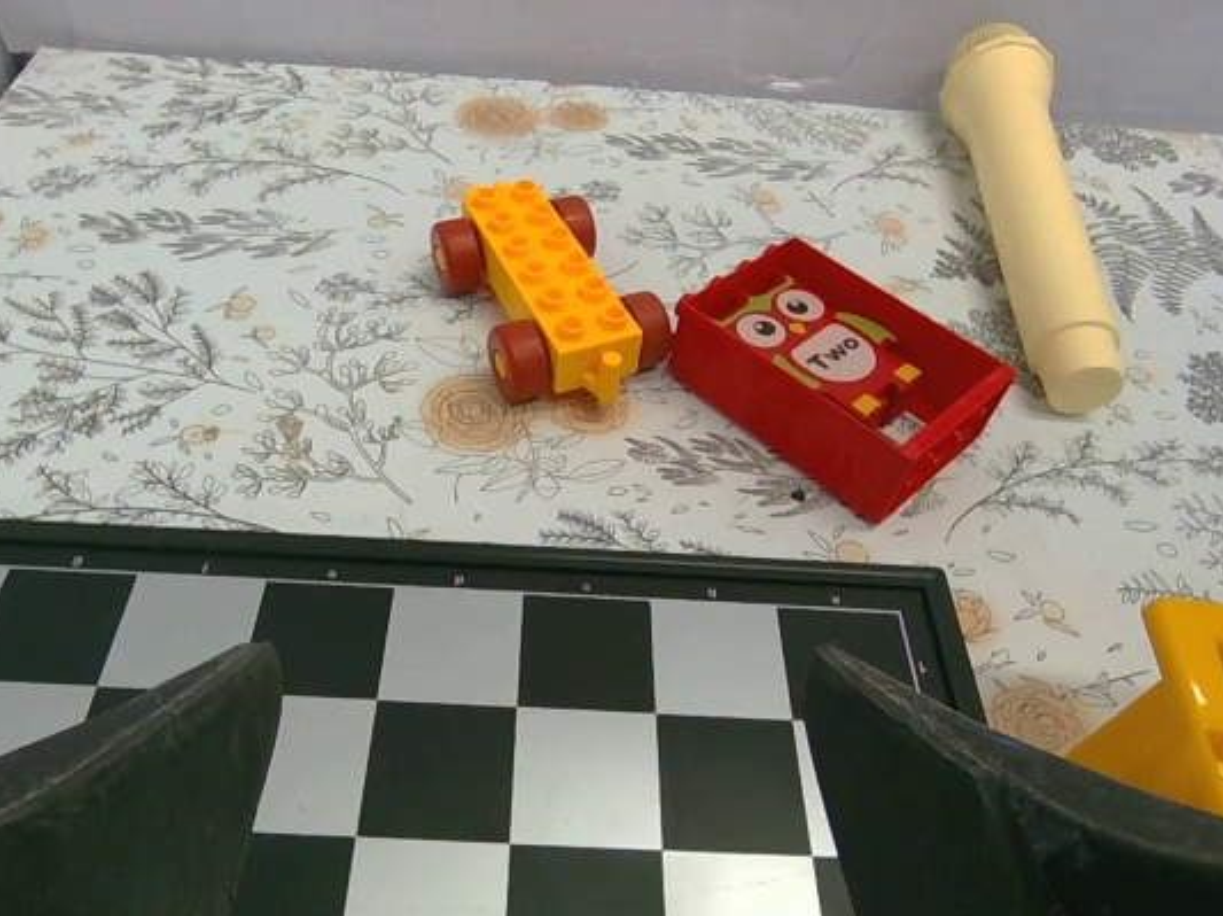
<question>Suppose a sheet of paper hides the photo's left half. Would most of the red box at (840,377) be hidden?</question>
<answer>no</answer>
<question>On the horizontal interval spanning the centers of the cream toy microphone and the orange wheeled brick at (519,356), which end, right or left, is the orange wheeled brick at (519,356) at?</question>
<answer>left</answer>
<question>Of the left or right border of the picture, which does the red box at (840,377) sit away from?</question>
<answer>left</answer>
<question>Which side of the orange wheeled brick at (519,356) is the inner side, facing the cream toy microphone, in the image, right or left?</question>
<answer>right</answer>
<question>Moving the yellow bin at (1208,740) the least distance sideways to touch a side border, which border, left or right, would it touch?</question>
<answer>right</answer>
